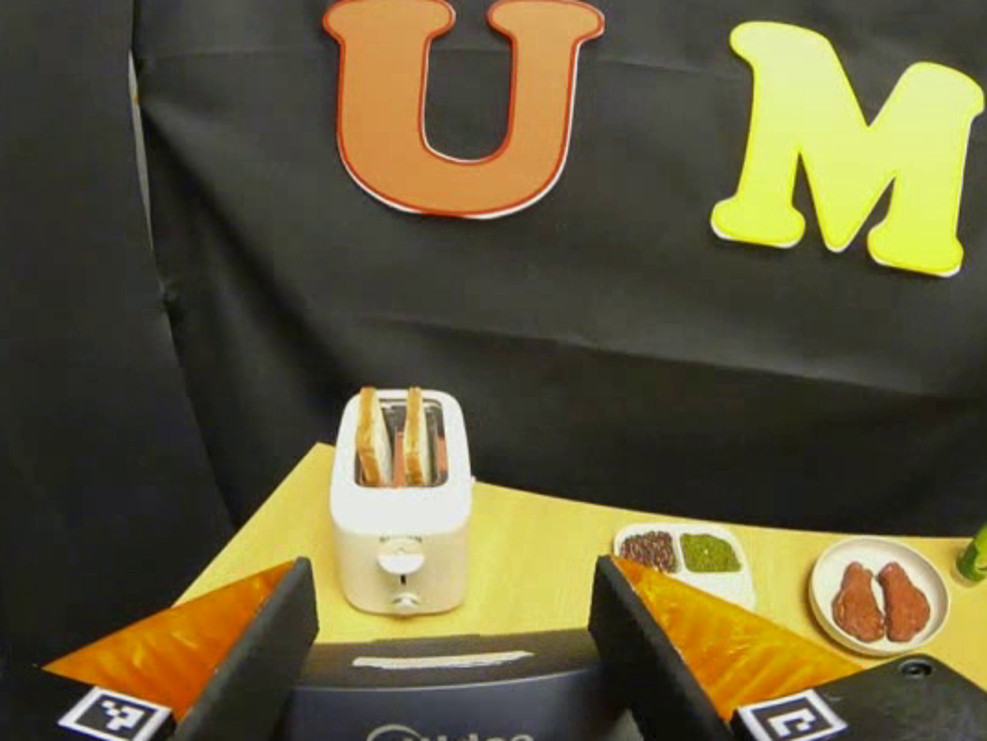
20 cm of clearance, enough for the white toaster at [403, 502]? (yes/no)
Yes.
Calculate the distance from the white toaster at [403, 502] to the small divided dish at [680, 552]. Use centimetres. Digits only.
32.8
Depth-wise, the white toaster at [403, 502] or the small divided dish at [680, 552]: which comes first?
white toaster
